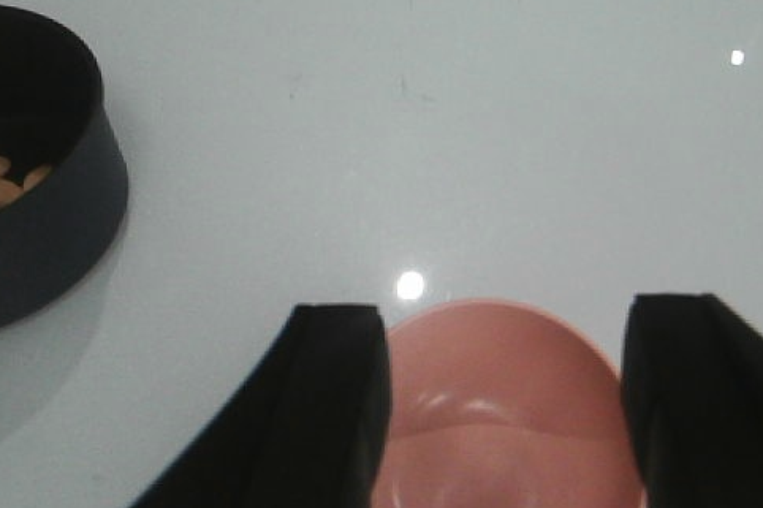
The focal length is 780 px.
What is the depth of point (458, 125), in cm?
54.7
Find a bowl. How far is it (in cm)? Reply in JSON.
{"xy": [57, 170], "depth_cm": 36.3}
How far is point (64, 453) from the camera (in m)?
0.364
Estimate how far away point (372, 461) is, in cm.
9.2
